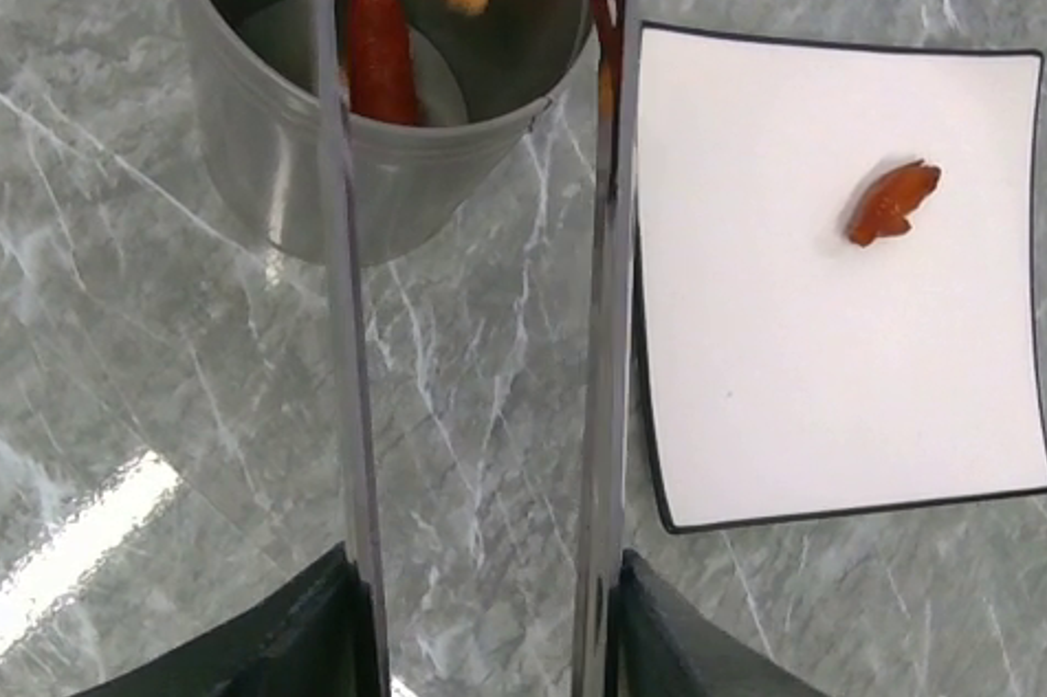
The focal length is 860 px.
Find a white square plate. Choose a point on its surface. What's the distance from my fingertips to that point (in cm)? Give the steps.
Where the fingertips would meet: pixel (490, 563), depth ≈ 14.9 cm
White square plate: pixel (828, 377), depth ≈ 39.5 cm
Forward = object depth − fingertip depth = 39.5 − 14.9 = 24.6 cm
Right of the fingertips ≈ 14.5 cm
Down from the fingertips ≈ -5.6 cm
Distance = √(forward² + right² + down²) = √(24.6² + 14.5² + (-5.6)²) = 29.1 cm
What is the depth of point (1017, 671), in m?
0.45
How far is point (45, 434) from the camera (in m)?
0.31
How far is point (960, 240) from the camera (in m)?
0.41
